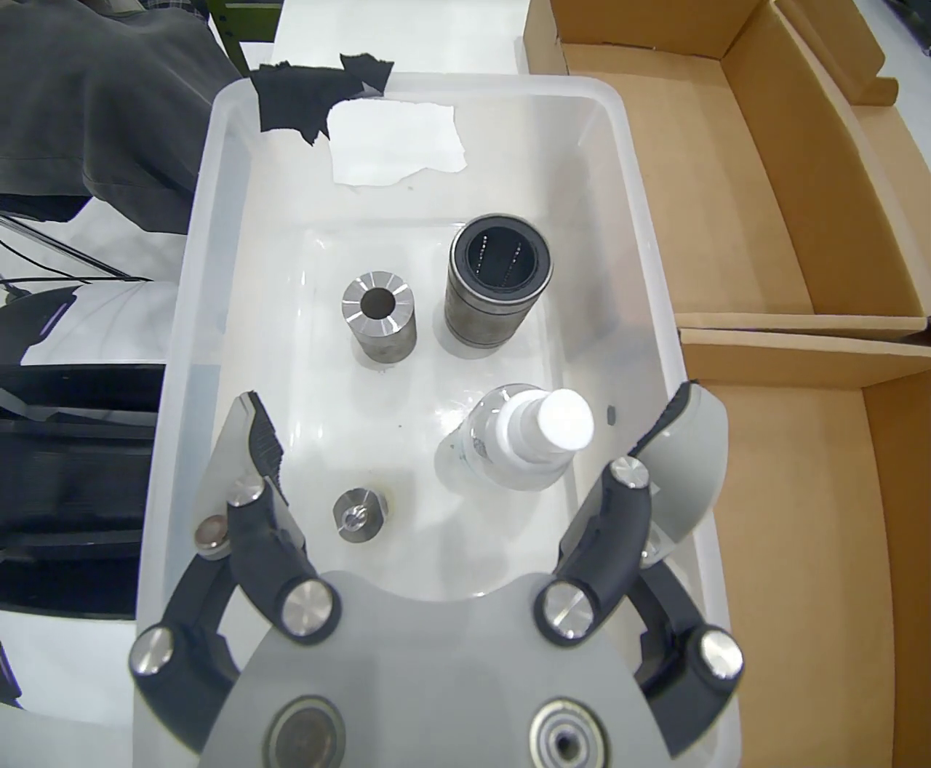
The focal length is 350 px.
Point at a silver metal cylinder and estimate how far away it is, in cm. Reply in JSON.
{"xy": [376, 300], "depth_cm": 18.7}
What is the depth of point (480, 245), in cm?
18.1
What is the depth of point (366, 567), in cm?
19.6
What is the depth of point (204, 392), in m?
0.133
